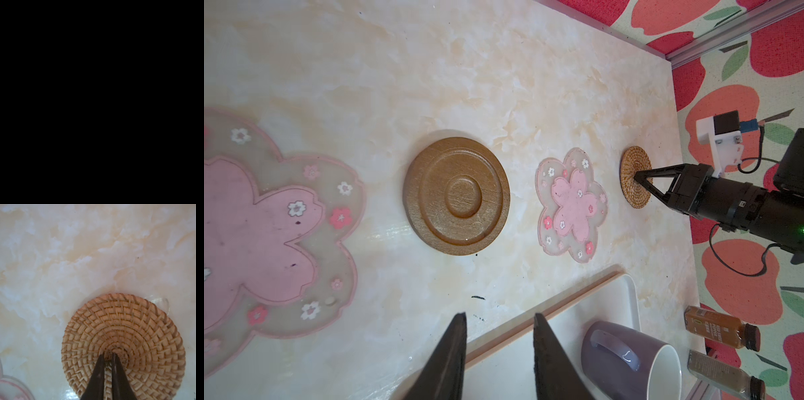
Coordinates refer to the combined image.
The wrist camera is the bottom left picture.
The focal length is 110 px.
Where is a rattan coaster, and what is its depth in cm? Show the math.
Location: (136, 323)
Edges: (62, 343), (184, 349)
Apparent size = sqrt((184 - 62)^2 + (349 - 343)^2) = 122 px
True size ≈ 10.6 cm
Distance from the camera = focal length * true size / apparent size = 110 * 10.6 / 122 = 9.6 cm
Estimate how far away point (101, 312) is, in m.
0.097
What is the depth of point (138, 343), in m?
0.092
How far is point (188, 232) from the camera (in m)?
0.090
